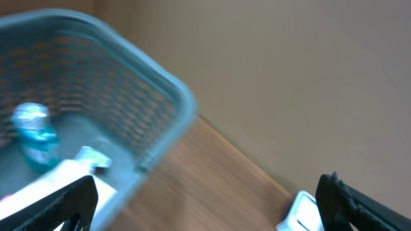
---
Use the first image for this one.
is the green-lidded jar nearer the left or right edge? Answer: left
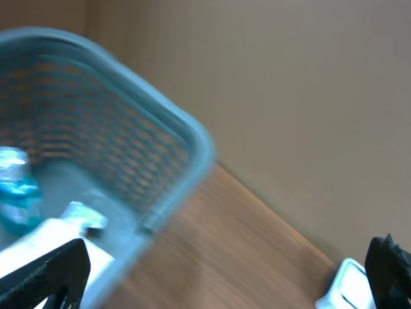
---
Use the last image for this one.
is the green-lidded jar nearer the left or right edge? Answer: left
